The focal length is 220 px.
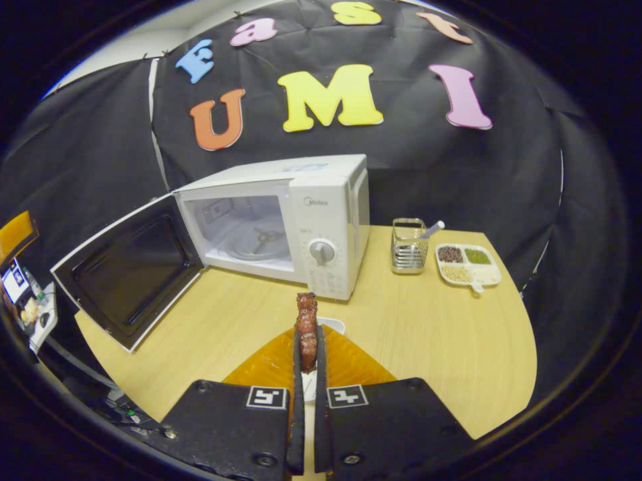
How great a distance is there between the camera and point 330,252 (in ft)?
1.093

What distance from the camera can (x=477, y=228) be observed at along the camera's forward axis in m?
0.608

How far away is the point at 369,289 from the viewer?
0.425m

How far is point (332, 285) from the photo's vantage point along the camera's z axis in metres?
0.376

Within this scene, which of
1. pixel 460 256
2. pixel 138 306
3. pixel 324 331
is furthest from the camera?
pixel 460 256

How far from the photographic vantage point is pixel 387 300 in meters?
0.388

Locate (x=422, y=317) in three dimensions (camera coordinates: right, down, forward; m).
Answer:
(0.186, 0.155, 0.335)

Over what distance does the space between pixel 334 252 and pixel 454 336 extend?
10.63 inches

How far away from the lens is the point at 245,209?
2.260 feet

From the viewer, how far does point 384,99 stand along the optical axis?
19.88 inches

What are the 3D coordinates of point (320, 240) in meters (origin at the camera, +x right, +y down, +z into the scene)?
(0.000, 0.001, 0.329)

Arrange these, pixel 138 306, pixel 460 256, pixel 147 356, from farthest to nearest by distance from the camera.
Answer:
1. pixel 460 256
2. pixel 138 306
3. pixel 147 356

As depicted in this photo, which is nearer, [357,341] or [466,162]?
[357,341]

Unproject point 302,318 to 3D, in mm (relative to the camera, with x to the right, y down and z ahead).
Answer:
(-11, 58, 131)

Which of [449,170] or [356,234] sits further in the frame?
[449,170]

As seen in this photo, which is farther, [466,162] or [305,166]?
[466,162]

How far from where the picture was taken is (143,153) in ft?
2.403

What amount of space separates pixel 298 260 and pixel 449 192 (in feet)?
1.791

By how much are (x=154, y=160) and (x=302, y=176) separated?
994 mm

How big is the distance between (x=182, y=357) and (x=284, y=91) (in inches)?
35.54

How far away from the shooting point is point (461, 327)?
291 mm

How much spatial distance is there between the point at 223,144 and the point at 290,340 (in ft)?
2.937

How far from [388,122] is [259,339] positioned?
2.356 ft
